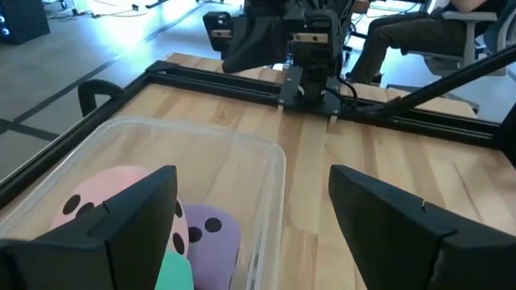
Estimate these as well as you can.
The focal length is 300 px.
in-plane offset from the tool axis to the pink die = 4 in left, 2 in down
the pink die approach depth from the gripper tips = 4 in
